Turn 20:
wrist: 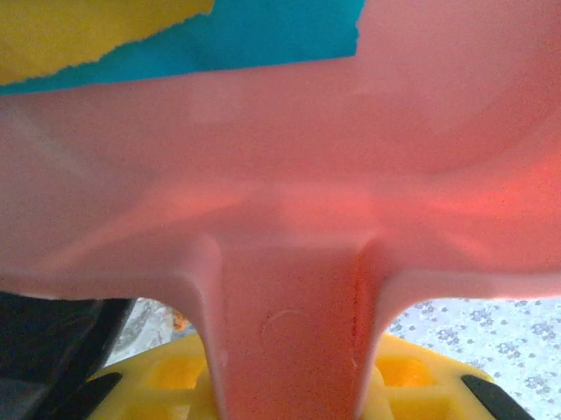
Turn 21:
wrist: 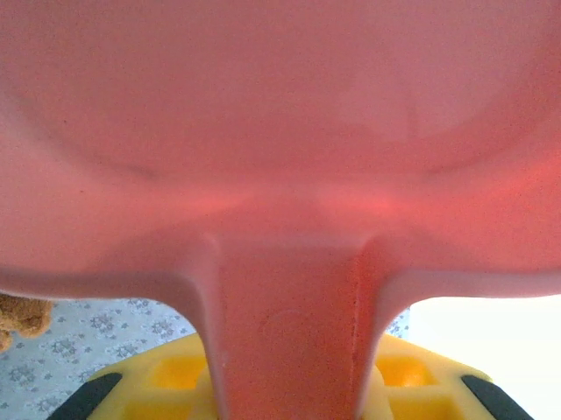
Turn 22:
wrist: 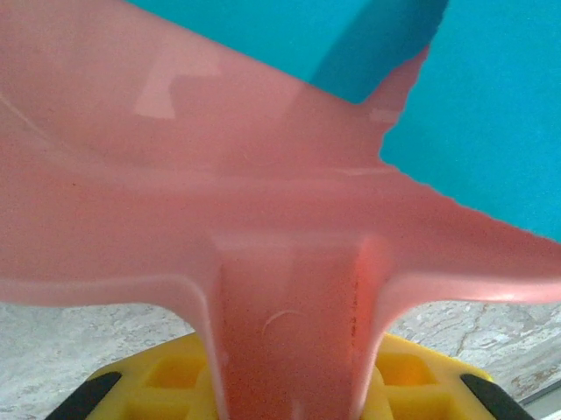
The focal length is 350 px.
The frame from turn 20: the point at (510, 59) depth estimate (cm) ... 7
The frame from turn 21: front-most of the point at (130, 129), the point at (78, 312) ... point at (130, 129)
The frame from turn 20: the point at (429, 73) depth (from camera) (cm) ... 7
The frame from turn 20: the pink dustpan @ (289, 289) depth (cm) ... 6
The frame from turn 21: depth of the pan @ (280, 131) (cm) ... 7
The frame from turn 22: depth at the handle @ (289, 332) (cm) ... 6
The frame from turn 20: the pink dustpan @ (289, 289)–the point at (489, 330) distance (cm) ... 87
